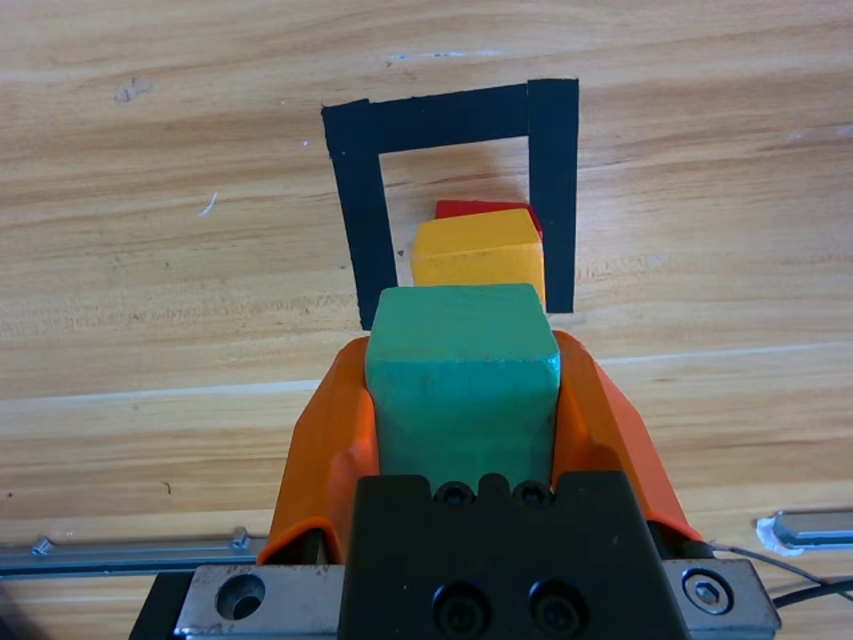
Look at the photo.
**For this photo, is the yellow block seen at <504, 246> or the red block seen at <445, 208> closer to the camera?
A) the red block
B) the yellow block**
B) the yellow block

